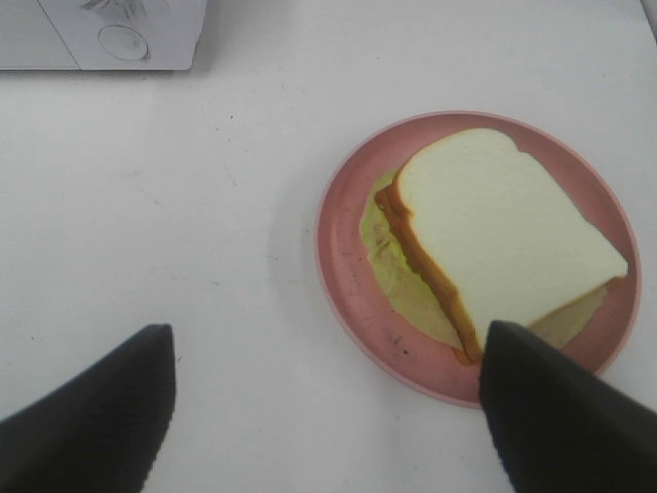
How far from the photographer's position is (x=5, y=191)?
38.9cm

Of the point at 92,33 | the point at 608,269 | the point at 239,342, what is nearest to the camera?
the point at 608,269

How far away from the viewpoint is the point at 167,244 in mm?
368

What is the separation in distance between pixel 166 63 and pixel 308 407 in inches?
11.31

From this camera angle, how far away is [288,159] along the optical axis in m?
0.40

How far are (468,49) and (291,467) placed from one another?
0.36 m

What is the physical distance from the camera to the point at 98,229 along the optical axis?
0.37 metres

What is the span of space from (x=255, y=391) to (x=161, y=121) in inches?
8.95

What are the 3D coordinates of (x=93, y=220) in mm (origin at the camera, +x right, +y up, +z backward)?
(-171, 4, -377)

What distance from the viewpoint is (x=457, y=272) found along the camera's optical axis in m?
0.30

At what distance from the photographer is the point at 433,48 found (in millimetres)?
447

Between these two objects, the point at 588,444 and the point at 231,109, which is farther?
the point at 231,109

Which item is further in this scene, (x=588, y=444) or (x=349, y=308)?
(x=349, y=308)

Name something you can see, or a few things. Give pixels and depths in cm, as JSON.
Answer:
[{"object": "pink plate", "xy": [340, 257], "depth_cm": 35.4}, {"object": "lettuce", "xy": [383, 241], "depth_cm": 33.9}, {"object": "white-bread sandwich", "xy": [503, 235], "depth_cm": 31.0}]

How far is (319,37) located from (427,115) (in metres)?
0.14

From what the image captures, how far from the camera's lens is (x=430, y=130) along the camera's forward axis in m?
0.38

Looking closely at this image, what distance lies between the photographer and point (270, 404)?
0.32 metres

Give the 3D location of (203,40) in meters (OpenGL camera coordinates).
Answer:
(-0.109, 0.162, -0.453)
